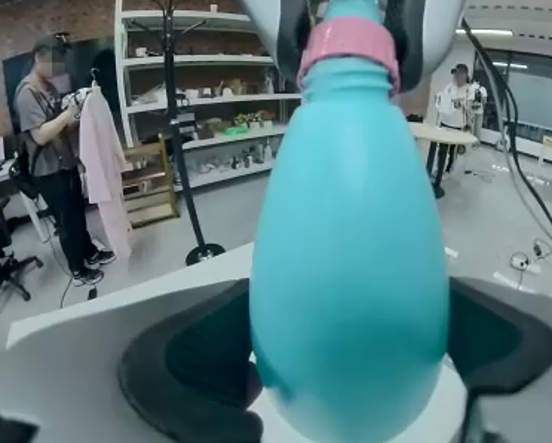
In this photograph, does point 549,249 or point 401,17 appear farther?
point 549,249

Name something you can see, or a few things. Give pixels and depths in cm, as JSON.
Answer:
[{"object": "pink collar", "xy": [349, 37], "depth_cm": 4.4}]

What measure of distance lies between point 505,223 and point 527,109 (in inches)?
166.57

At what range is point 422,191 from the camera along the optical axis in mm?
53

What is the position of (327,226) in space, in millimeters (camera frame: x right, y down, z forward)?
(12, 1, 53)

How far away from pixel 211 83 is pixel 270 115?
2.754 ft

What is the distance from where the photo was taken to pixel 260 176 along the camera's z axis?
2955 mm

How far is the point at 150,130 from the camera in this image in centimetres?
229.4

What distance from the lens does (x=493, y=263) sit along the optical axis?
1.232 meters

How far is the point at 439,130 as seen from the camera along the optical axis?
6.108 feet

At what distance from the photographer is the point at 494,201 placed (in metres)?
1.842

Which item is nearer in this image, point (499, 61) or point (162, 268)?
point (162, 268)

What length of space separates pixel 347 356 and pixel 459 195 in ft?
9.599

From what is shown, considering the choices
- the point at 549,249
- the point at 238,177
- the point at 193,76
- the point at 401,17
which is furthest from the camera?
the point at 238,177

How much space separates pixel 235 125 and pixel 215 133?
0.260 meters

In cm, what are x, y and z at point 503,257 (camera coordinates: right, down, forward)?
(176.2, 41.2, 123.5)

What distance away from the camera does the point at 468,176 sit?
7.950 ft

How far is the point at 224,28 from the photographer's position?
219.0 centimetres
